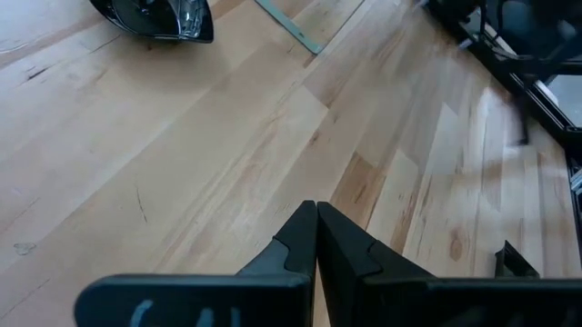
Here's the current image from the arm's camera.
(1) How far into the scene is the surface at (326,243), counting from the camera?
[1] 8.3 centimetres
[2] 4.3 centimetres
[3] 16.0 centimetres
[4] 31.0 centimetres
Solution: [1] 8.3 centimetres
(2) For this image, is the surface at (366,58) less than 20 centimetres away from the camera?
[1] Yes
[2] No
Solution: [2] No
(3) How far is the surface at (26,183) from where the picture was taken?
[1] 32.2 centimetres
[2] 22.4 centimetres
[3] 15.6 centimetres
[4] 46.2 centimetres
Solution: [3] 15.6 centimetres
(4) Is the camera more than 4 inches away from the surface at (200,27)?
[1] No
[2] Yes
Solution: [2] Yes
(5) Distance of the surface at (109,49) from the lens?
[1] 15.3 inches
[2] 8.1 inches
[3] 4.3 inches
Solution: [2] 8.1 inches
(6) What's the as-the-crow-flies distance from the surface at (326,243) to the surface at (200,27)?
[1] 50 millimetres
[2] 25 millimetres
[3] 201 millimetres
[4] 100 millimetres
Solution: [3] 201 millimetres
